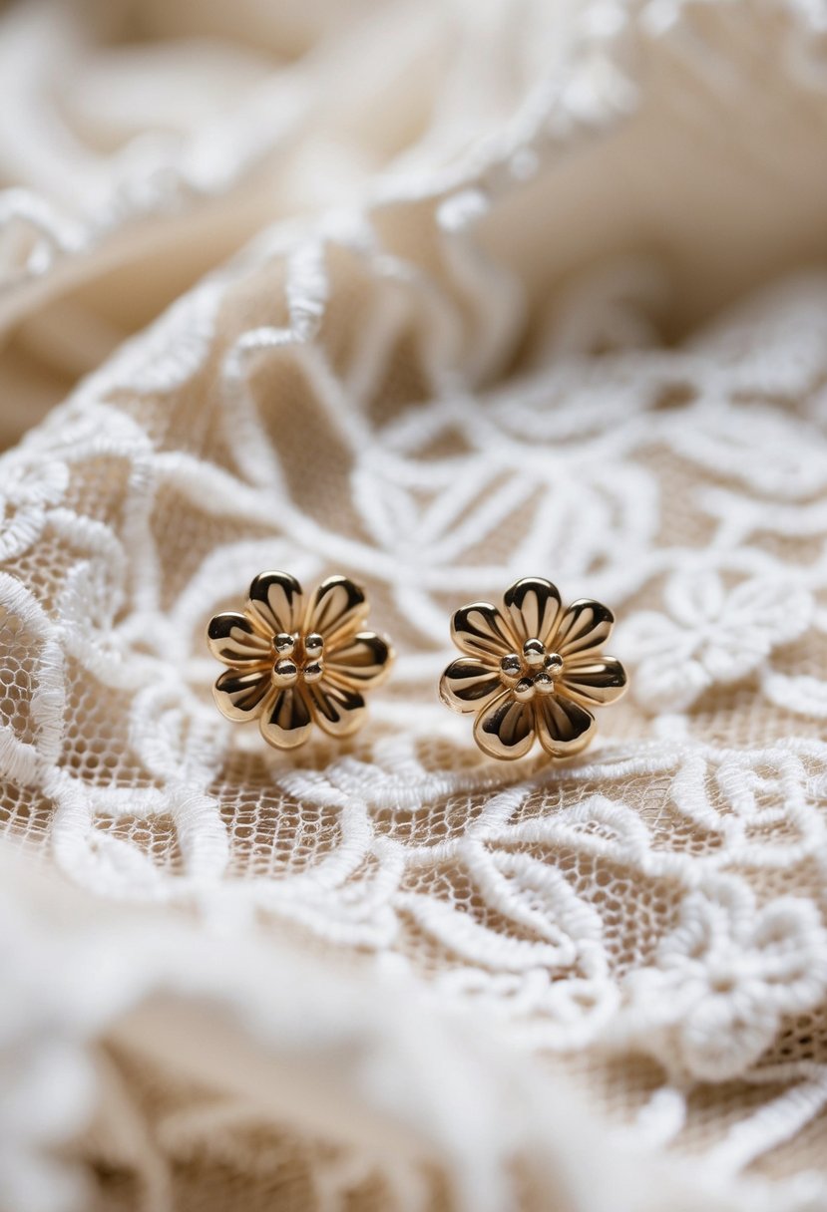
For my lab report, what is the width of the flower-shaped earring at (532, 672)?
10 mm

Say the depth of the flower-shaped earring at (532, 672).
100 mm

